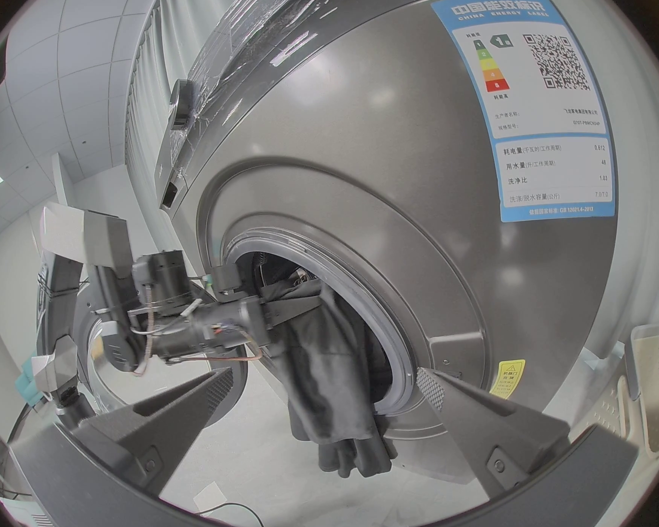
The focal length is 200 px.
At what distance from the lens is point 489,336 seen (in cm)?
10.2

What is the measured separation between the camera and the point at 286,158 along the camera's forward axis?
0.12 meters

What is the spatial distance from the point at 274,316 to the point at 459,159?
212 millimetres

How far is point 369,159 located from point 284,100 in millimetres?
68

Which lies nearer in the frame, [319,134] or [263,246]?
[319,134]

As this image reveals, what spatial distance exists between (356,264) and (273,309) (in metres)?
0.12

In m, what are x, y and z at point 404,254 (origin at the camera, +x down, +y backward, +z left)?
(-0.006, -0.118, -0.047)

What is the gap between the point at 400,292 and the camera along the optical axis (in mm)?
135

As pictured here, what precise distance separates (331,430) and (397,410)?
0.10 m

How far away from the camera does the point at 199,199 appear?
0.724ft

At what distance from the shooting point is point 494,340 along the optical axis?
100 mm

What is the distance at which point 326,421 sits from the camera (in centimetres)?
22.6

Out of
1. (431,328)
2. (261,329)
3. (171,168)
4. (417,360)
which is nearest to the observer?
(431,328)

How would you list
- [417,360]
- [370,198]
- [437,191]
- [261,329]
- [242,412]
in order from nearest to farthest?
[437,191], [370,198], [417,360], [261,329], [242,412]

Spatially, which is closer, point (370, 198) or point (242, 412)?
point (370, 198)

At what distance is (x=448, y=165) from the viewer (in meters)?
0.08

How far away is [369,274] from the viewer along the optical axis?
14.5 cm

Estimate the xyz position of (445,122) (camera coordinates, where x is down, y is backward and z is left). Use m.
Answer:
(-0.062, -0.069, -0.052)

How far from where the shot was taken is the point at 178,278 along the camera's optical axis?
0.608ft

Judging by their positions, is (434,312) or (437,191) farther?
(434,312)

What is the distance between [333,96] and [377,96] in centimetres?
2.5

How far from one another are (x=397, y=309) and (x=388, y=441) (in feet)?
1.00

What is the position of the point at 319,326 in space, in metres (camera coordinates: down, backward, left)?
(0.077, -0.232, 0.012)
